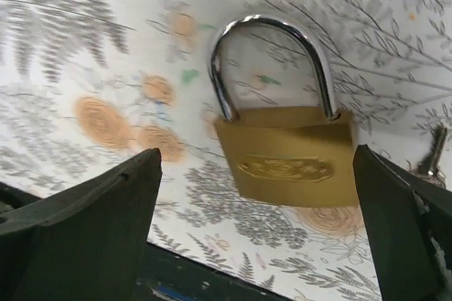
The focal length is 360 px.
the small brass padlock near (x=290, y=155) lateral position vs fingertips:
right 15 mm
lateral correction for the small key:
right
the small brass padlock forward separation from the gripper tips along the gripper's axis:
8 mm
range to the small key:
165 mm
